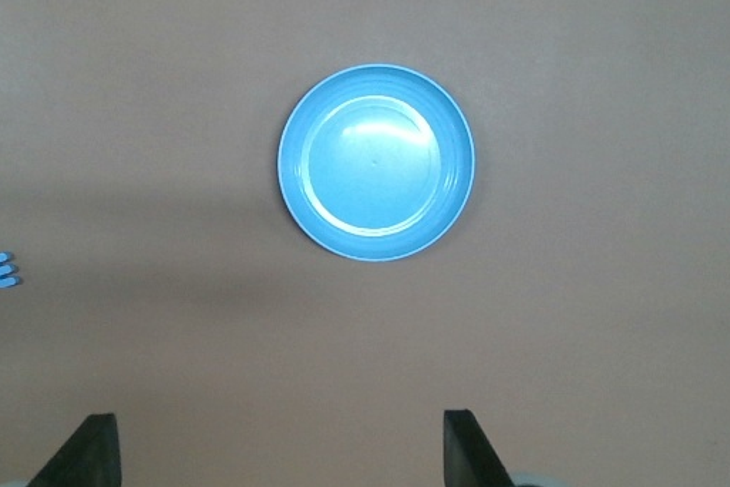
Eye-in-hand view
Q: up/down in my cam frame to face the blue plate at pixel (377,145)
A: Up
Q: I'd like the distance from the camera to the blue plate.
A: Approximately 56.8cm
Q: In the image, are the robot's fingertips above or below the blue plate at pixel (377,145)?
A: Below
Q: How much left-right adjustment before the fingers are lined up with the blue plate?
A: Right by 7.5cm
